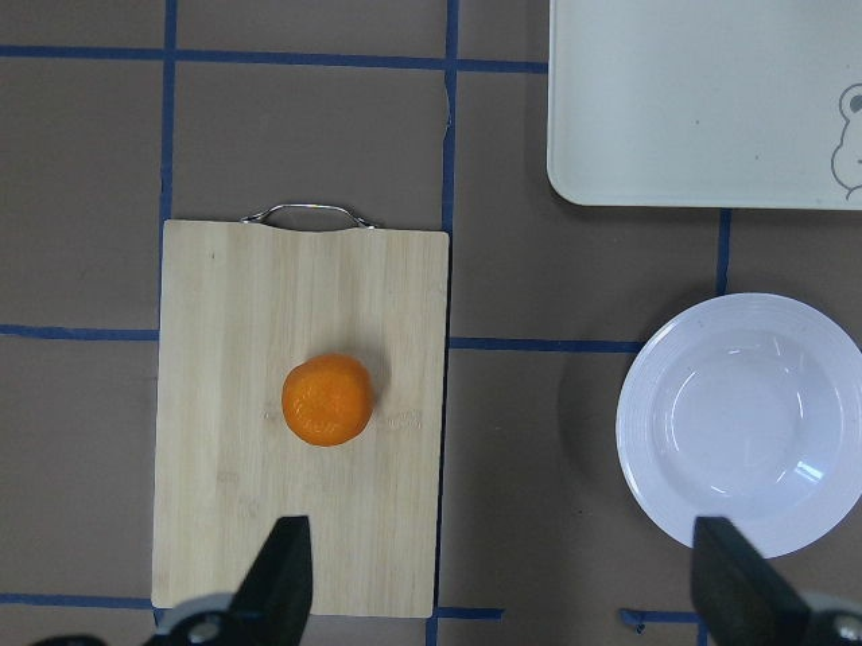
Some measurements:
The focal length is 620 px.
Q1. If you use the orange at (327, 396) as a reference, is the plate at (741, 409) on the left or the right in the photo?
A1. right

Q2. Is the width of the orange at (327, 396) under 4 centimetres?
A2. No.

